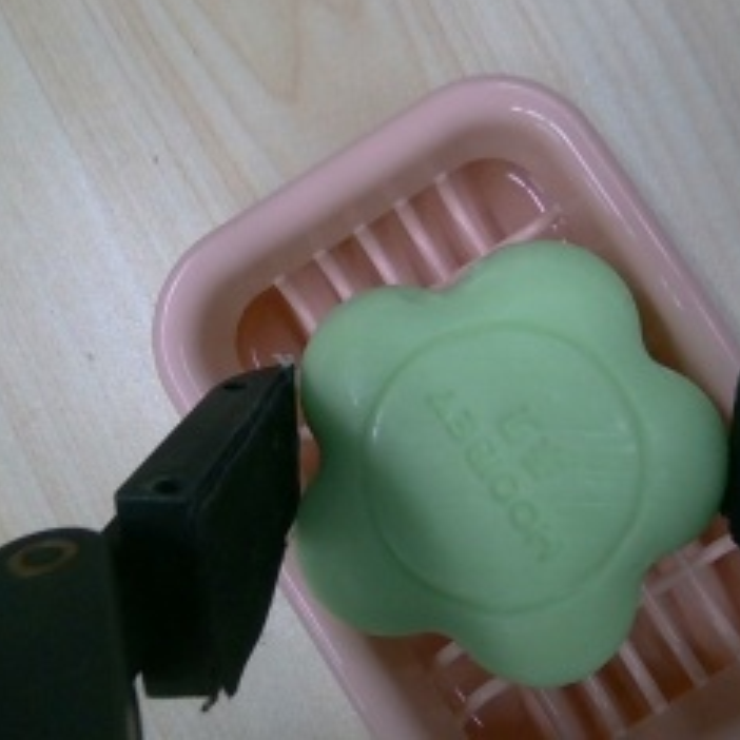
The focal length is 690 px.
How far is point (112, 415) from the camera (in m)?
0.150
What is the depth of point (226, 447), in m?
0.074
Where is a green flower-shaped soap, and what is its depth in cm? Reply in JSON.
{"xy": [523, 475], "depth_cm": 9.5}
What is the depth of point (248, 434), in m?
0.079
